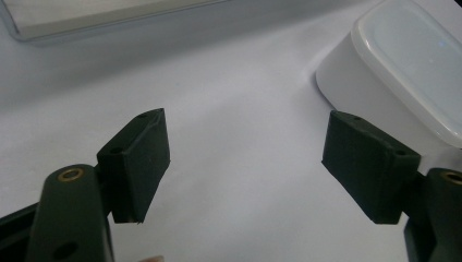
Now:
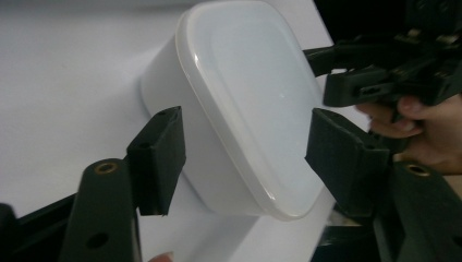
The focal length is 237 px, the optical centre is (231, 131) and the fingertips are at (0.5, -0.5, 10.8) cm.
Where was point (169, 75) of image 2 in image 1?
[344, 61]
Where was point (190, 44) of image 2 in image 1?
[362, 34]
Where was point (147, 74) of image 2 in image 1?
[321, 67]
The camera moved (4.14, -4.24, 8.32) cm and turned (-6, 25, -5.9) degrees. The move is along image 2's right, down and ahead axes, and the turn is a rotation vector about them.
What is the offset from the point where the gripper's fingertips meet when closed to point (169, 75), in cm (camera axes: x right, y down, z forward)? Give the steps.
Match in image 1: (344, 61)
Lens distortion: small
Corrected for the turn = (344, 61) rotated by (6, -25, 5.9) degrees = (242, 48)
Shift in x = 242 - 169 = 73 px
Pixels from centre = 242 - 231 = 11 px
Depth = (focal length * move right - pixels from centre * move ahead) / shift = (237 * 4.14 - 11 * 8.32) / 73 = (981.18 - 91.52) / 73 = 889.66 / 73 = 12.2 cm
Right of the camera = (x - centre x) * depth / focal length = (169 - 231) * 12.2 / 237 = -3.2 cm
Down from the camera = (y - centre y) * depth / focal length = (75 - 131) * 12.2 / 237 = -2.9 cm
Offset = (right, down, depth) - fingertips = (-3.2, -2.9, 12.2) - (0.5, -0.5, 10.8) = (-3.7, -2.4, 1.4) cm
Between the fingers? no
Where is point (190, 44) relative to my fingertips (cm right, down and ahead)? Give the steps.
Match in image 1: (362, 34)
Lens distortion: small
Corrected for the turn = (362, 34) rotated by (6, -25, 5.9) degrees = (259, 27)
Shift in x = 259 - 190 = 69 px
Pixels from centre = 259 - 231 = 28 px
Depth = (focal length * move right - pixels from centre * move ahead) / shift = (237 * 4.14 - 28 * 8.32) / 69 = (981.18 - 232.96) / 69 = 748.22 / 69 = 10.8 cm
Right of the camera = (x - centre x) * depth / focal length = (190 - 231) * 10.8 / 237 = -1.9 cm
Down from the camera = (y - centre y) * depth / focal length = (44 - 131) * 10.8 / 237 = -4.0 cm
Offset = (right, down, depth) - fingertips = (-1.9, -4.0, 10.8) - (0.5, -0.5, 10.8) = (-2.4, -3.5, 0.0) cm
Between the fingers? no
